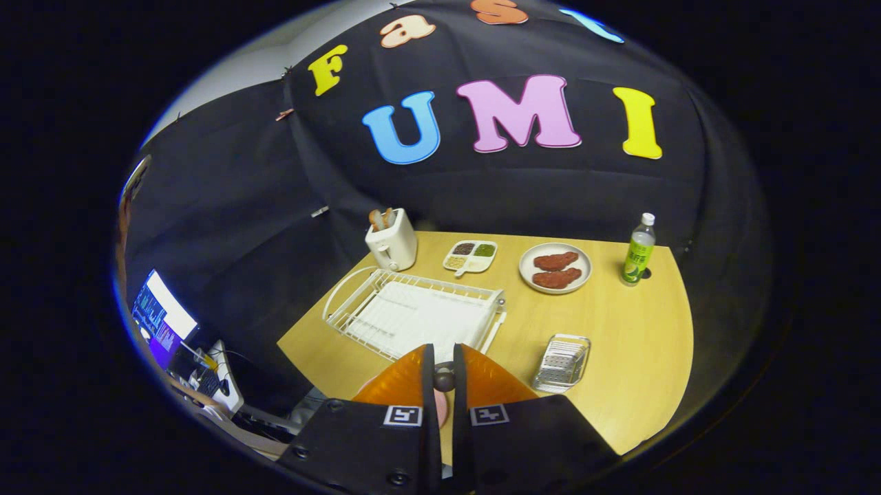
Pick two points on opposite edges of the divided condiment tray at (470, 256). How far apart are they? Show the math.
Real size ~ 15.8 cm
Edges: (445, 258), (493, 258)
Apparent size = 493 - 445 = 48 px
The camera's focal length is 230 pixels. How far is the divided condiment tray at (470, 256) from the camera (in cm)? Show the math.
Depth = focal length * real size / apparent size = 230 * 15.8 / 48 = 75.7 cm
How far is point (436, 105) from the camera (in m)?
0.608
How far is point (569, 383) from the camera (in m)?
0.289
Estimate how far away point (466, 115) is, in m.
0.603
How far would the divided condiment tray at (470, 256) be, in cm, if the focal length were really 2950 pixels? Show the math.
Depth = focal length * real size / apparent size = 2950 * 15.8 / 48 = 971.0 cm
